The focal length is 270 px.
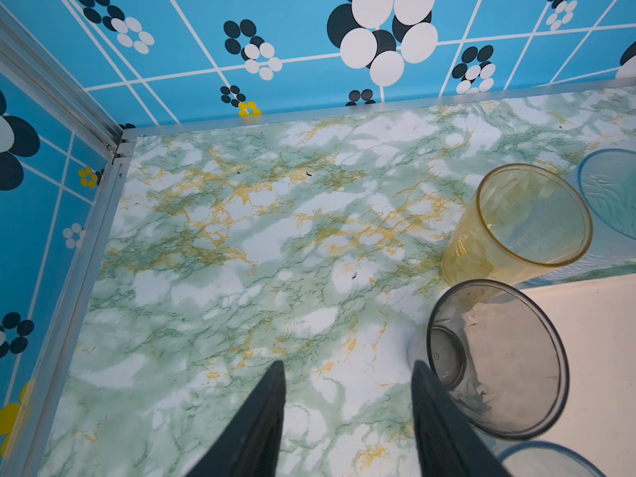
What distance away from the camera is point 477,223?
0.629 feet

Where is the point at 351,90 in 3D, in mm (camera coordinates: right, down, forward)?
(58, -235, 438)

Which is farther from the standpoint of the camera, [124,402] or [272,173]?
[272,173]

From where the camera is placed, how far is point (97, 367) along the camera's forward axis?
12.86 inches

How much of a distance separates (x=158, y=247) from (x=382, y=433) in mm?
335

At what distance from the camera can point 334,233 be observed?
0.351 metres

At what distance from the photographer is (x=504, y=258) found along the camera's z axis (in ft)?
0.598

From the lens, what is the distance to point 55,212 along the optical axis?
1.361 feet

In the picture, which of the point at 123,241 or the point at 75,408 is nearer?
the point at 75,408

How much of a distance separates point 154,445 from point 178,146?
35.8 cm

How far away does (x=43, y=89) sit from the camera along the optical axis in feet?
1.272

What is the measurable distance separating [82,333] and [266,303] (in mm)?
210

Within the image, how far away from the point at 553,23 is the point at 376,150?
12.69 inches

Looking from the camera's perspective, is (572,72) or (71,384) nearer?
(71,384)

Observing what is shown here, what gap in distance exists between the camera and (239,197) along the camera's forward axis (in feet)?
1.274

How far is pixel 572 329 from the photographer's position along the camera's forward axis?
10.63 inches

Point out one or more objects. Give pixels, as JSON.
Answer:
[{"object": "tall amber glass", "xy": [527, 219]}, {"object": "smoky grey glass", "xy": [497, 358]}]

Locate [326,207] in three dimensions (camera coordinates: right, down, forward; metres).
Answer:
(0.014, -0.041, 0.366)
